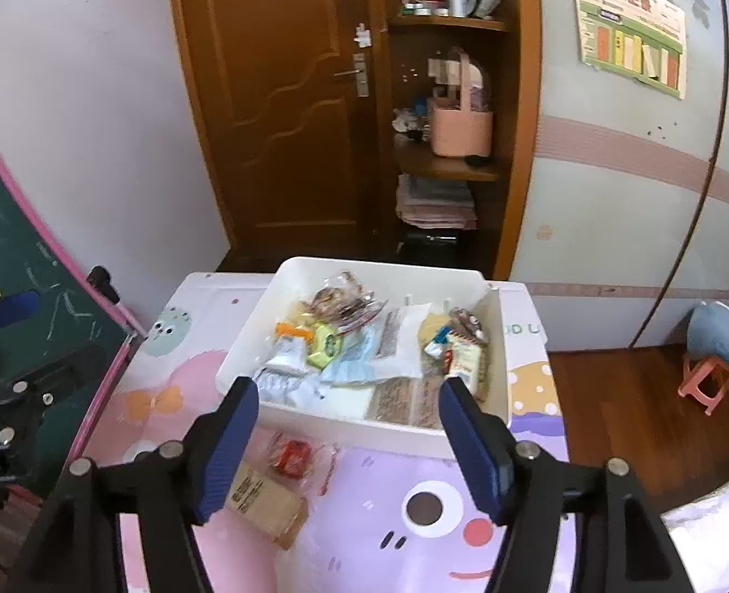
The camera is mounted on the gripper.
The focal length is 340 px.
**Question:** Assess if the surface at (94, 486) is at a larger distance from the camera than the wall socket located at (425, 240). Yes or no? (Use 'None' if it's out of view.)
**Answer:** None

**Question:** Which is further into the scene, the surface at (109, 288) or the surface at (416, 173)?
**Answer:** The surface at (416, 173).

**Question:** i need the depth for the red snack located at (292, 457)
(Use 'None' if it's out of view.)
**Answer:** 32.7 cm.

